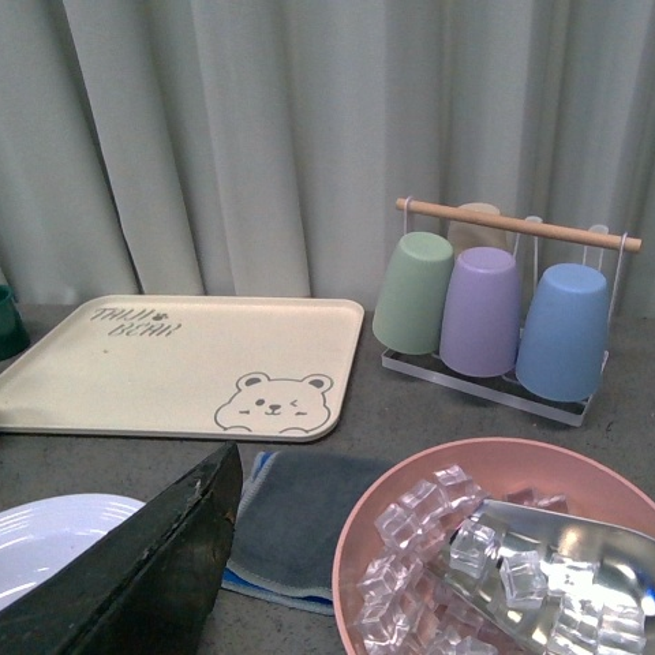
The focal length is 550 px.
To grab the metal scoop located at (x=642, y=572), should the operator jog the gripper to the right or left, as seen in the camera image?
right

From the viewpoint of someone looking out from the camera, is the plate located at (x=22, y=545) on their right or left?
left

